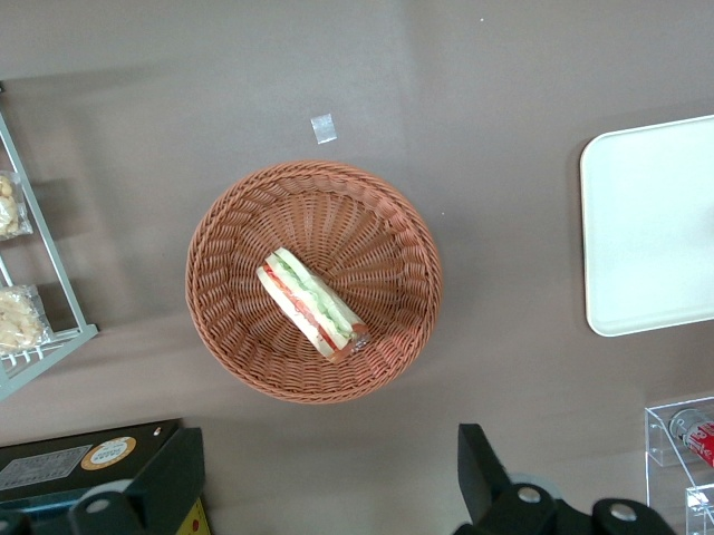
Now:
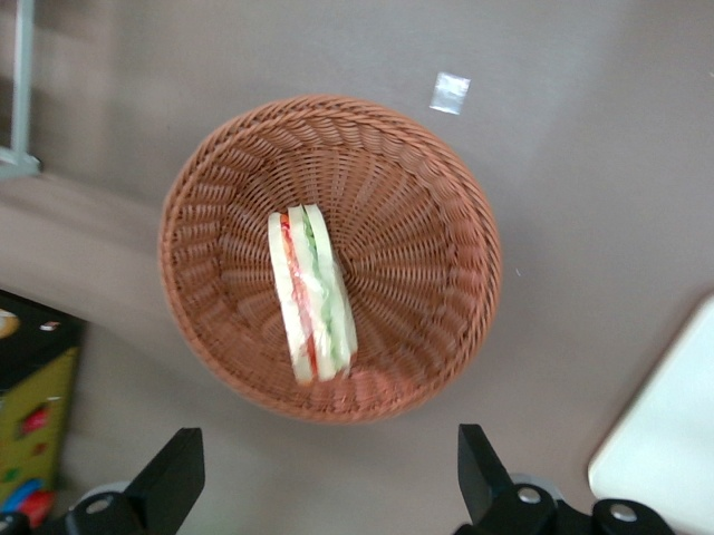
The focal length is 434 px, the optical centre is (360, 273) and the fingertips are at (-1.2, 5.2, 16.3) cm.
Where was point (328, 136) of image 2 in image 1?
[264, 200]
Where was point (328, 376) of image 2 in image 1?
[343, 344]
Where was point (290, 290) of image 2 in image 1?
[293, 307]
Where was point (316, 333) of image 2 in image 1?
[321, 323]
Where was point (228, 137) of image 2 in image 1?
[202, 237]
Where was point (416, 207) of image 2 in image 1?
[347, 211]
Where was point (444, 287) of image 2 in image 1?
[398, 251]
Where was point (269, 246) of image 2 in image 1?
[267, 291]
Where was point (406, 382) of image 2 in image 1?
[411, 329]
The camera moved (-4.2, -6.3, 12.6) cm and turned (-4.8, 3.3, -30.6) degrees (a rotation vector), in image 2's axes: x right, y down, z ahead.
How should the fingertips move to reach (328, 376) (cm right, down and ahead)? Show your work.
Match in image 1: (343, 344)
Lens distortion: small
With the camera's turn undone = (343, 344) rotated by (4.8, -3.3, 30.6) degrees = (295, 284)
Parallax in y = 284 − 376 = -92 px
Pixels from centre = 284 − 273 = 11 px
Depth = (focal length × move down − pixels from centre × move ahead) ÷ parallax = (434 × (-6.3) − 11 × 12.6) ÷ (-92) = (-2734.2 − 138.6) ÷ (-92) = -2872.8 ÷ (-92) = 31.2 cm
Right of the camera = (x − centre x) × depth ÷ focal length = (328 − 360) × 31.2 ÷ 434 = -2.3 cm
Down from the camera = (y − centre y) × depth ÷ focal length = (376 − 273) × 31.2 ÷ 434 = 7.4 cm
Offset = (right, down, depth) − fingertips = (-2.3, 7.4, 31.2) − (-1.2, 5.2, 16.3) = (-1.1, 2.2, 14.9) cm
Between the fingers? no
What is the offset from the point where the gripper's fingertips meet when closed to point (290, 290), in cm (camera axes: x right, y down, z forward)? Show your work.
Match in image 1: (293, 307)
Lens distortion: small
With the camera's turn undone = (293, 307) rotated by (4.8, -3.3, 30.6) degrees = (270, 227)
Parallax in y = 227 − 290 = -63 px
Pixels from centre = 227 − 273 = -46 px
Depth = (focal length × move down − pixels from centre × move ahead) ÷ parallax = (434 × (-6.3) − (-46) × 12.6) ÷ (-63) = (-2734.2 − (-579.6)) ÷ (-63) = -2154.6 ÷ (-63) = 34.2 cm
Right of the camera = (x − centre x) × depth ÷ focal length = (290 − 360) × 34.2 ÷ 434 = -5.5 cm
Down from the camera = (y − centre y) × depth ÷ focal length = (290 − 273) × 34.2 ÷ 434 = 1.3 cm
Offset = (right, down, depth) − fingertips = (-5.5, 1.3, 34.2) − (-1.2, 5.2, 16.3) = (-4.3, -3.9, 17.9) cm
Between the fingers? no
